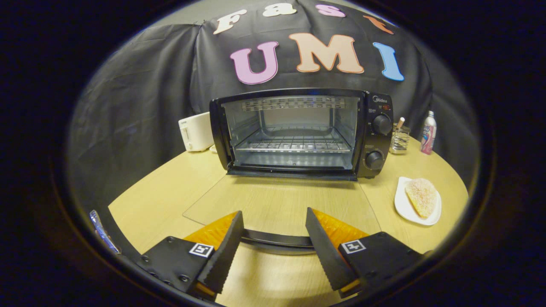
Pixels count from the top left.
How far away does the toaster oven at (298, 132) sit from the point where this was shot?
0.441 m

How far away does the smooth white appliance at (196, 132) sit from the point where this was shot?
0.483 m

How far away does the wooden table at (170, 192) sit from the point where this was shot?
0.266 m

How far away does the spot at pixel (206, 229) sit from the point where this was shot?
0.095 m

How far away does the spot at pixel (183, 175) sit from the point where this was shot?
0.346 m

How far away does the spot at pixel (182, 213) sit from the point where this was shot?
0.203 m

